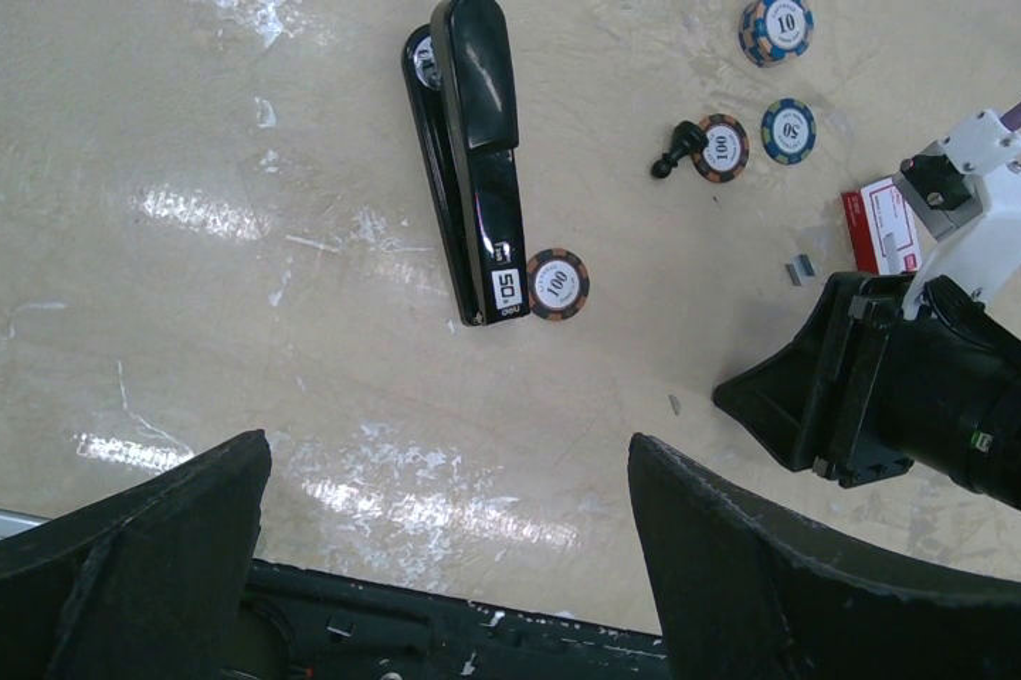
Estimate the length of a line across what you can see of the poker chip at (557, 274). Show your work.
True size ~ 3.9 cm
Edges: (556, 248), (561, 319)
Size in the image = sqrt((561 - 556)**2 + (319 - 248)**2) = 71 px
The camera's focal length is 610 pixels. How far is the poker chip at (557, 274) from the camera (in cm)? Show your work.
Distance from the camera = focal length * true size / size in the image = 610 * 3.9 / 71 = 33.5 cm
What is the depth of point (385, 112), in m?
0.305
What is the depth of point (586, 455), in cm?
35.4
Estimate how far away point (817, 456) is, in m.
0.291
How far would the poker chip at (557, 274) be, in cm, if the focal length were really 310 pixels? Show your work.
Distance from the camera = focal length * true size / size in the image = 310 * 3.9 / 71 = 17.0 cm
